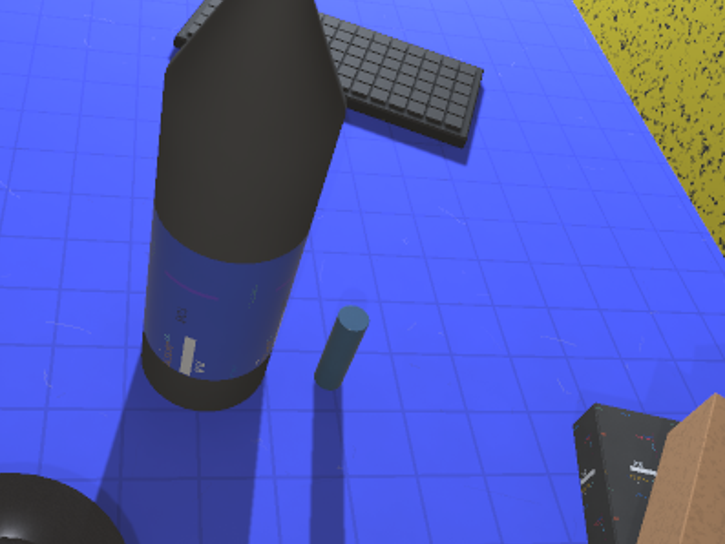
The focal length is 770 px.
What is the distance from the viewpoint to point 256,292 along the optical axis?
1.378ft

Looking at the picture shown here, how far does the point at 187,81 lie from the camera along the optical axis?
0.337 meters

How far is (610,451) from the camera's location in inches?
21.10

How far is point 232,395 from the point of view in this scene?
1.649 ft

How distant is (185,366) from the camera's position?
0.469m

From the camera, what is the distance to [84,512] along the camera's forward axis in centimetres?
43.2

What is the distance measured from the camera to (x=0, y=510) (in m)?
0.423

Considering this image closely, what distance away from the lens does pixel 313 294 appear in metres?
0.596

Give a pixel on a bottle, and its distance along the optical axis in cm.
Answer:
(240, 174), 34.7 cm
